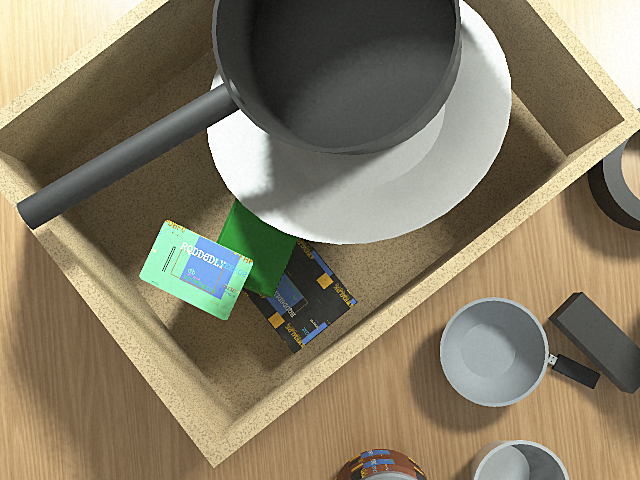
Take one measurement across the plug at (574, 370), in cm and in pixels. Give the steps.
Actual span ~ 4.7 cm
Edge pixels: (548, 357), (596, 381)
Span in pixels = sqrt((596 - 548)**2 + (381 - 357)**2) = 54 px
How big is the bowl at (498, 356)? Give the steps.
Actual span ~ 9.3 cm
Edge pixels: (455, 313), (532, 390)
Span in pixels = sqrt((532 - 455)**2 + (390 - 313)**2) = 109 px
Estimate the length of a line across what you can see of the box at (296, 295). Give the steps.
Actual span ~ 7.0 cm
Edge pixels: (267, 320), (329, 269)
Span in pixels = sqrt((329 - 267)**2 + (320 - 269)**2) = 80 px
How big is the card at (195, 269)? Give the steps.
Actual span ~ 8.5 cm
Edge pixels: (152, 249), (240, 291)
Span in pixels = sqrt((240 - 152)**2 + (291 - 249)**2) = 98 px
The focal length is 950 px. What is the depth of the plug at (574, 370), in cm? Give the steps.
Depth = focal length * actual span / span in pixels = 950 * 4.7 / 54 = 82.7 cm
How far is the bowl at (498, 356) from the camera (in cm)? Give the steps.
Depth = focal length * actual span / span in pixels = 950 * 9.3 / 109 = 81.1 cm
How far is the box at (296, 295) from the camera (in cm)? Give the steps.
Depth = focal length * actual span / span in pixels = 950 * 7.0 / 80 = 83.1 cm
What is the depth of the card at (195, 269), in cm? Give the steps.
Depth = focal length * actual span / span in pixels = 950 * 8.5 / 98 = 82.4 cm
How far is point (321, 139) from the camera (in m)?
0.739
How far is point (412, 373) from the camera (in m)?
0.850
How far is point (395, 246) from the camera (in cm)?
85.6
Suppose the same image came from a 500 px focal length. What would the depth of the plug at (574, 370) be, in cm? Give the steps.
Depth = focal length * actual span / span in pixels = 500 * 4.7 / 54 = 43.5 cm
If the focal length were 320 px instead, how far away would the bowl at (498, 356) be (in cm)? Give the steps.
Depth = focal length * actual span / span in pixels = 320 * 9.3 / 109 = 27.3 cm
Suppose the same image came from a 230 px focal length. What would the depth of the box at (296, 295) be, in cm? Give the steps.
Depth = focal length * actual span / span in pixels = 230 * 7.0 / 80 = 20.1 cm
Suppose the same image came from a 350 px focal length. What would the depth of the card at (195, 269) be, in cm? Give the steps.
Depth = focal length * actual span / span in pixels = 350 * 8.5 / 98 = 30.4 cm
